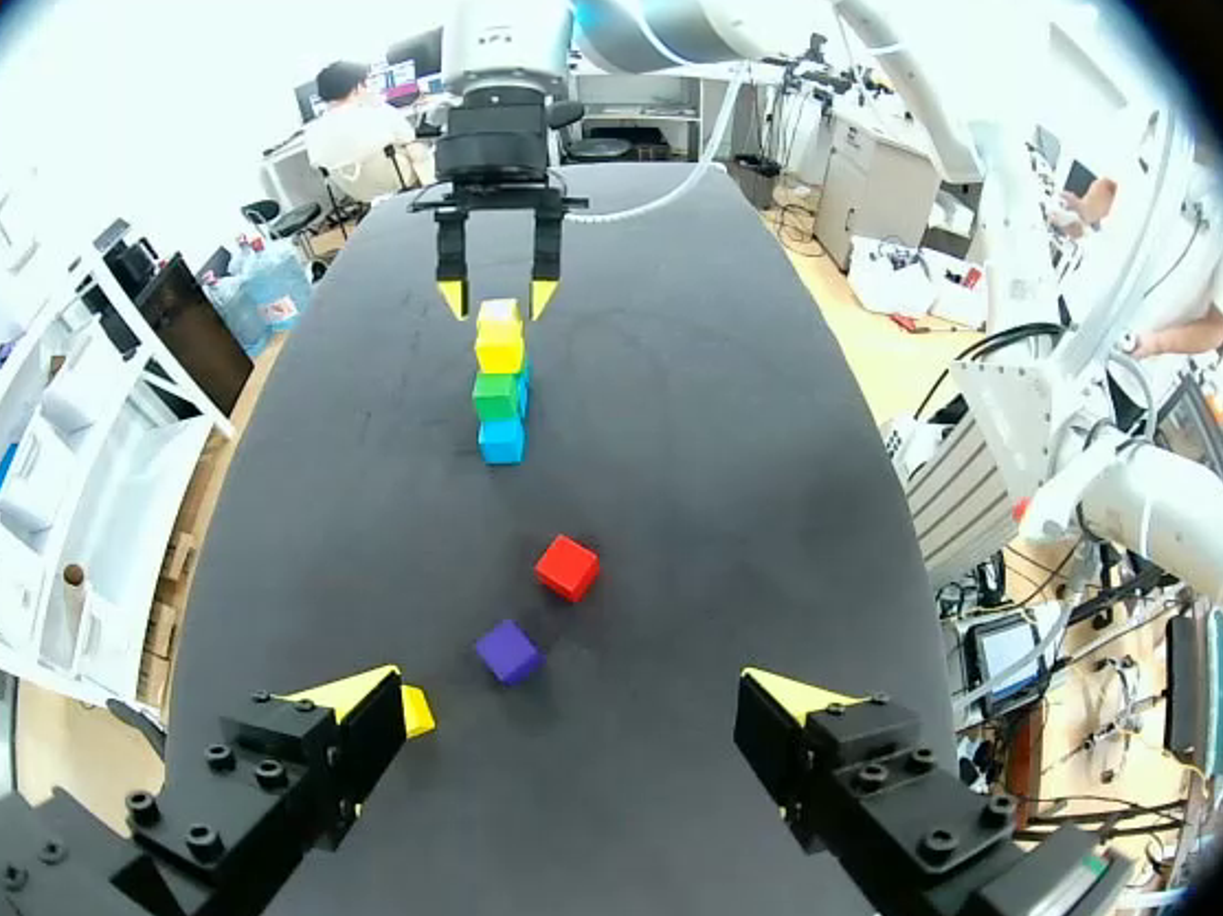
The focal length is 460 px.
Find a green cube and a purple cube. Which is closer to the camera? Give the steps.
Green cube: pixel (495, 392), depth ≈ 34.2 cm
Purple cube: pixel (506, 649), depth ≈ 28.0 cm
Compare the depths: 28.0 < 34.2
Answer: purple cube
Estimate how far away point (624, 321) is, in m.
0.460
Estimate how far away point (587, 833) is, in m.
0.242
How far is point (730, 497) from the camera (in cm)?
35.0
